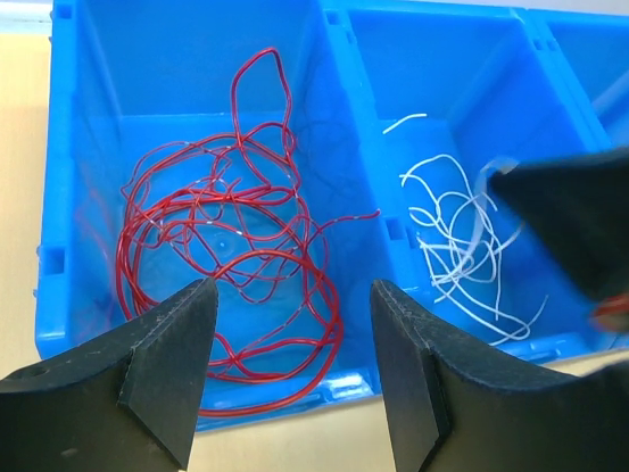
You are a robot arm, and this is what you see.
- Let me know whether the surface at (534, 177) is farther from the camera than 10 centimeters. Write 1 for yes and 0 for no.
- 1
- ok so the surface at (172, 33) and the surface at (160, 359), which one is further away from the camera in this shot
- The surface at (172, 33) is farther.
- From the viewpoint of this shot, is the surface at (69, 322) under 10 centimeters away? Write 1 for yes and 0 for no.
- 0
